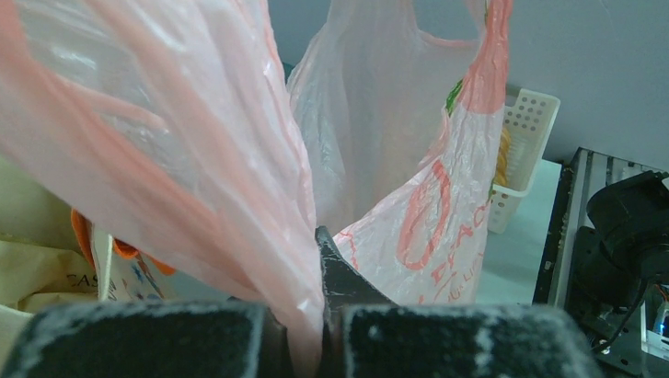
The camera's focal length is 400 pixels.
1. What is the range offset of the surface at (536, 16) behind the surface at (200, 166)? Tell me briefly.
Around 55.2 cm, I think.
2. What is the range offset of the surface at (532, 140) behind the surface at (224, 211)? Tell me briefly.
Around 62.5 cm, I think.
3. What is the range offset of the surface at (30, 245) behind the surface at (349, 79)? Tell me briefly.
Around 4.9 cm, I think.
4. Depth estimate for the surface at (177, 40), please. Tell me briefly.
Around 6.8 cm.
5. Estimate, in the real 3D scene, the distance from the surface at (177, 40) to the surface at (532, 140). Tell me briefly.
Just about 73.7 cm.
